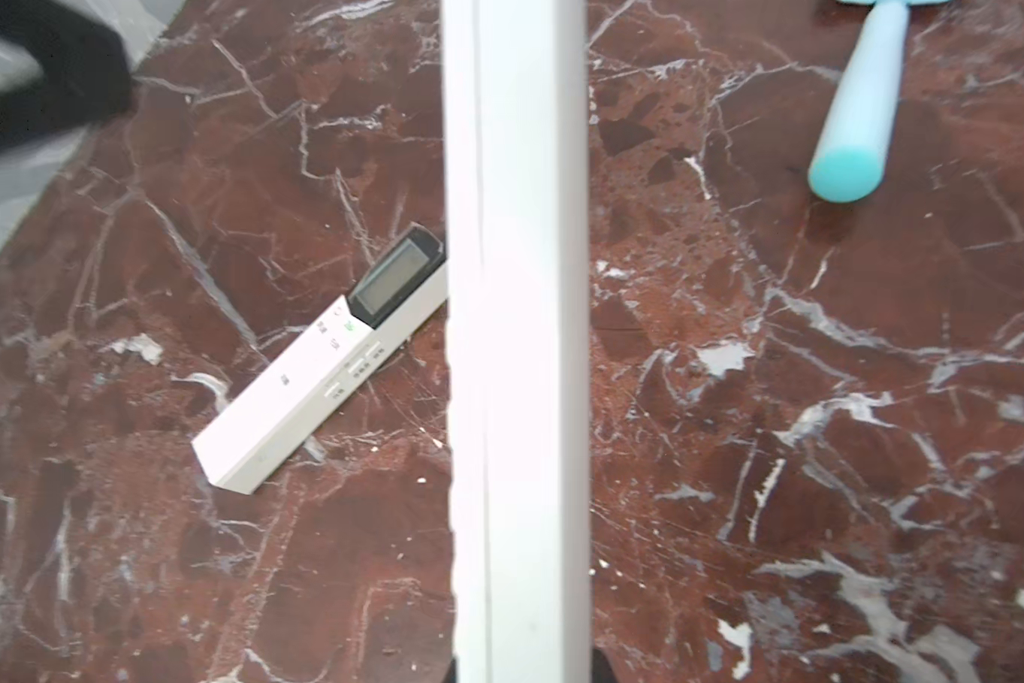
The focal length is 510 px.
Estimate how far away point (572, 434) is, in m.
0.058
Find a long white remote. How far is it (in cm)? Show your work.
Location: (373, 317)
Endpoints: (300, 336), (353, 391)
Apparent span = √((353 − 300)² + (391 − 336)²) = 76 px
True span ≈ 3.6 cm
Depth = focal length × true span ÷ apparent span = 510 × 3.6 ÷ 76 = 24.2 cm
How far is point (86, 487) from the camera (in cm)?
29.1
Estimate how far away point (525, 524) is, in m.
0.057
